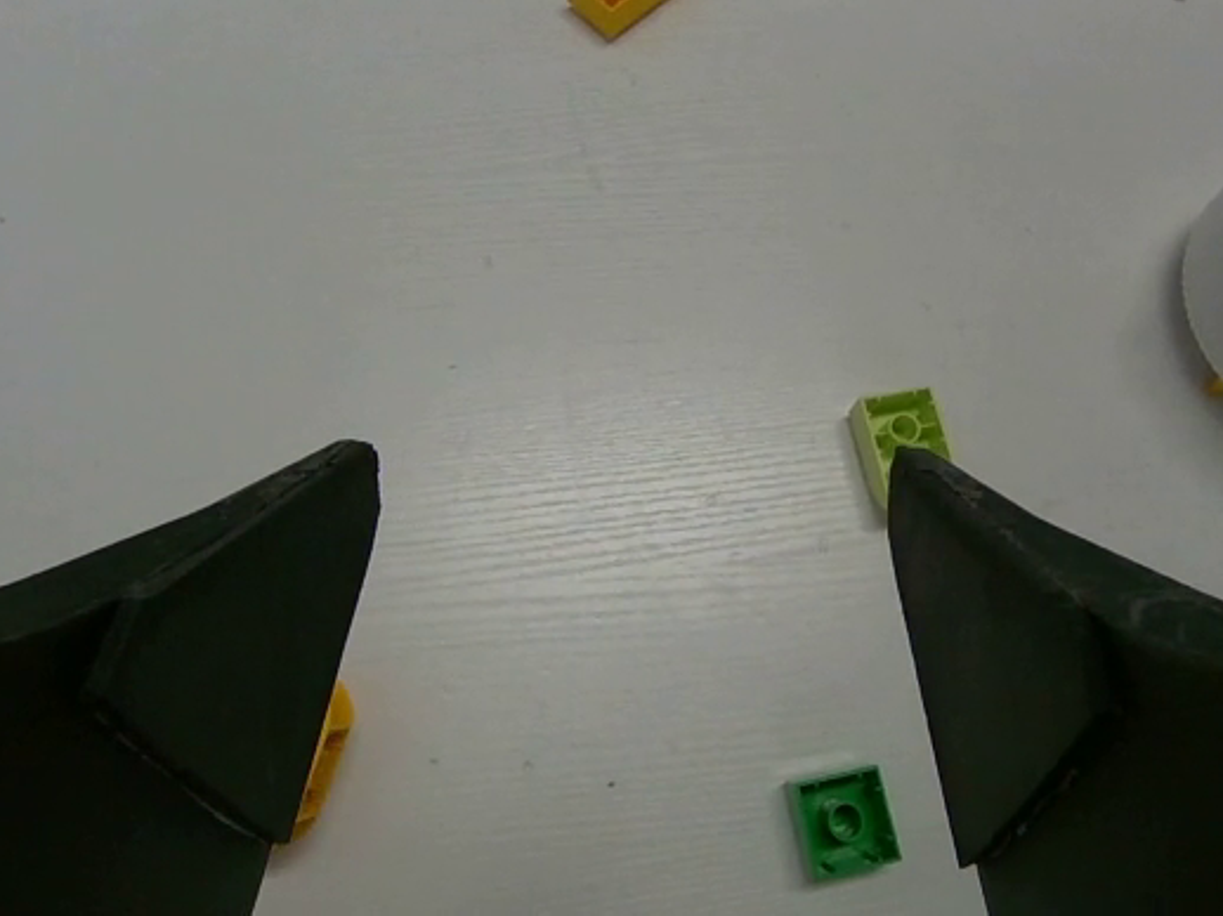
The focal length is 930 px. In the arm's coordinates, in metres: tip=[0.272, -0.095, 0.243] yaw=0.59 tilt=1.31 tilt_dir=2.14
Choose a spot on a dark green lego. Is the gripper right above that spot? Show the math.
Dark green lego: pixel (846, 827)
Going straight down, the gripper lands at: (586, 645)
Error right in the picture ≈ 0.095 m
Error up in the picture ≈ -0.063 m
Picture right, in the arm's axes = (cos(yaw), sin(yaw)) = (cos(0.59), sin(0.59)) = (0.831, 0.556)
Picture up, in the arm's axes = (-sin(yaw), cos(yaw)) = (-0.556, 0.831)
Move = error right * picture right + error up * picture up = 0.095 * (0.831, 0.556) + (-0.063) * (-0.556, 0.831) = (0.114, 0.000) m
New position = tip + move = (0.272, -0.095) + (0.114, 0.000) = (0.386, -0.095) m
Distance to move = sqrt(0.114^2 + 0.000^2) = 0.114 m
Lined up (within 0.02 m)? 0.114 >= 0.02, so no
